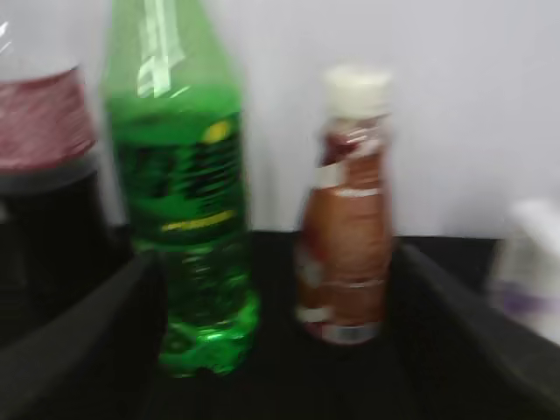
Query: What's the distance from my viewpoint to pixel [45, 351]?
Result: 6.9 centimetres
